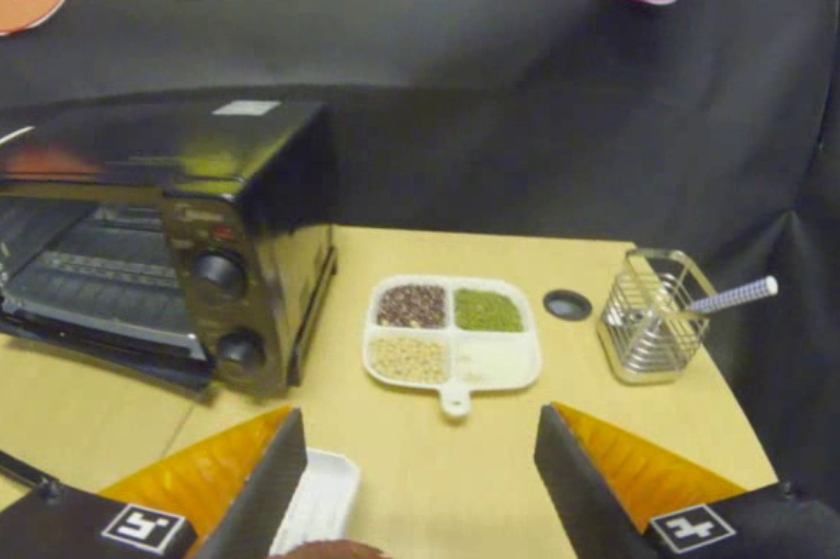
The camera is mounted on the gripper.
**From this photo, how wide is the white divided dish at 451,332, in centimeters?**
16.1cm

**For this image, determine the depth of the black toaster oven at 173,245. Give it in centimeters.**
25.3cm

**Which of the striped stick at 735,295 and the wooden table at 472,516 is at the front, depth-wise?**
The wooden table

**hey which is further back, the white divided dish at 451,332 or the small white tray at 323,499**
The white divided dish

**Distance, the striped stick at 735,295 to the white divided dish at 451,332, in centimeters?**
25.6cm

